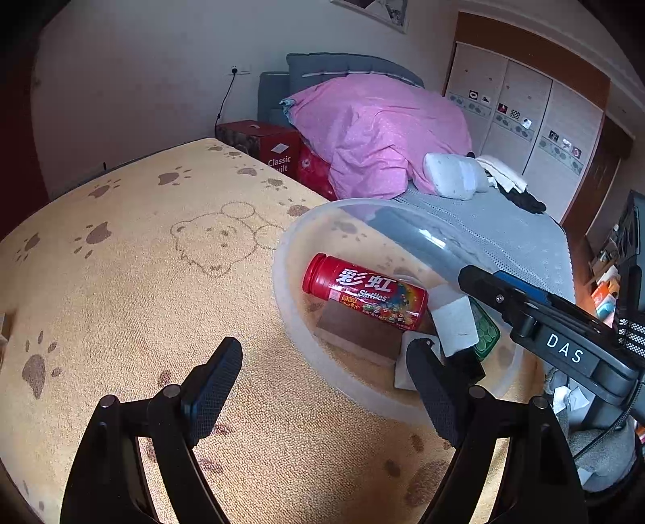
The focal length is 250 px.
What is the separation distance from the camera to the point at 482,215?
1.092 m

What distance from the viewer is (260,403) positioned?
13.3cm

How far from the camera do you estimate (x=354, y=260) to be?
0.772 ft

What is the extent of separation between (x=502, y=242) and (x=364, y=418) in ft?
3.852

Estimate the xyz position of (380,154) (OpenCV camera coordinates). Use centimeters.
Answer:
(25.1, -52.1, 97.6)

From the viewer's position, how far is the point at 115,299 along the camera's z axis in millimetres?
154

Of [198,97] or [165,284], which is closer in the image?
[165,284]

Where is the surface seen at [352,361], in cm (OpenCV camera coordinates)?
(2.1, 6.0, 16.3)

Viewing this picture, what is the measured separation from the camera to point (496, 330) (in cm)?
17.4

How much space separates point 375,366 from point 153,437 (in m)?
0.146

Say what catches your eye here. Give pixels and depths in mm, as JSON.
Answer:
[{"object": "paw-print cloth table", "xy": [141, 282], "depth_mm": 173}, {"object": "brown block", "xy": [355, 331], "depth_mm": 164}]

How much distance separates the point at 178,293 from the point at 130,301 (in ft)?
0.148

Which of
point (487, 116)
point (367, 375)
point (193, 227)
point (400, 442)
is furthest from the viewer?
point (487, 116)

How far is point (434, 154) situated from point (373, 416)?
49.78 inches

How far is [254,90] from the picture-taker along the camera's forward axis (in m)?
1.310

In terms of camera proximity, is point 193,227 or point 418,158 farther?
point 418,158

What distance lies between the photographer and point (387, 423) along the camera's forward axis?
134 mm

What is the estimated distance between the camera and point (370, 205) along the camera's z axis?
25.6 cm
